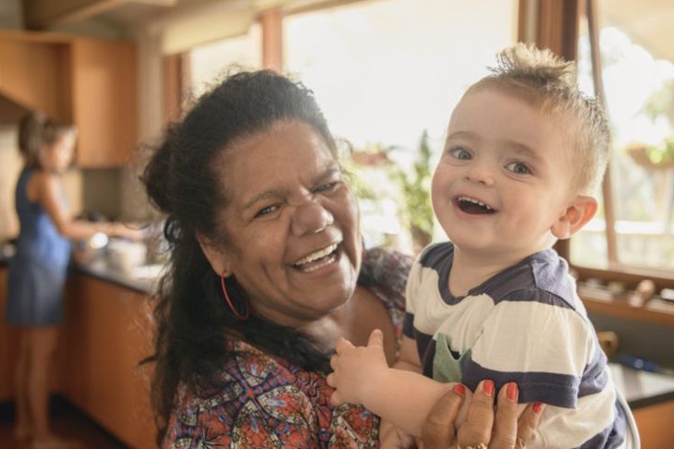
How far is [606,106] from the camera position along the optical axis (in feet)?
8.72

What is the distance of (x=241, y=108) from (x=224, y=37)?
3.21 m

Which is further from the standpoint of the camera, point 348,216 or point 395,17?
point 395,17

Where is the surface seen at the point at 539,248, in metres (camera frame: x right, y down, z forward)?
(0.30, 0.04, 1.07)

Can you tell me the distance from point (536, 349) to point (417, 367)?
0.32 meters

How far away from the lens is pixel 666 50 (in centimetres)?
242

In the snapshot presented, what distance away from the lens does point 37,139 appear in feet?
11.9

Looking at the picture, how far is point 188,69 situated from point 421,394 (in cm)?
440

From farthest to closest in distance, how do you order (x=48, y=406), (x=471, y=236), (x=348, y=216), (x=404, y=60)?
(x=48, y=406)
(x=404, y=60)
(x=348, y=216)
(x=471, y=236)

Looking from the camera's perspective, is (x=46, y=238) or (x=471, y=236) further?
(x=46, y=238)

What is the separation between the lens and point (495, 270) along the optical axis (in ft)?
3.53

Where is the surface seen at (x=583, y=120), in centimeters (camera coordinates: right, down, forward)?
(35, -15, 102)

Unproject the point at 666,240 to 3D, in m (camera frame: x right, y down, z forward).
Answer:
(1.17, 0.06, 2.58)

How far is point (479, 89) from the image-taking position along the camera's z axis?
107 centimetres

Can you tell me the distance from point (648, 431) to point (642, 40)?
4.48 feet

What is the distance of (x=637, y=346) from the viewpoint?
2329mm

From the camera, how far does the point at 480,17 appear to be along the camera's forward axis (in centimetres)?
310

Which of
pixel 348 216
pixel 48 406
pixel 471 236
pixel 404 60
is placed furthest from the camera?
pixel 48 406

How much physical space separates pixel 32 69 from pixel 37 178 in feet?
5.82

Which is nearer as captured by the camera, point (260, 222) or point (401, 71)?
point (260, 222)

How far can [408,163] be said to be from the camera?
2.93m

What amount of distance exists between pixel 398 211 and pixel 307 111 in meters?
1.62

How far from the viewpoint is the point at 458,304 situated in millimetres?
1089
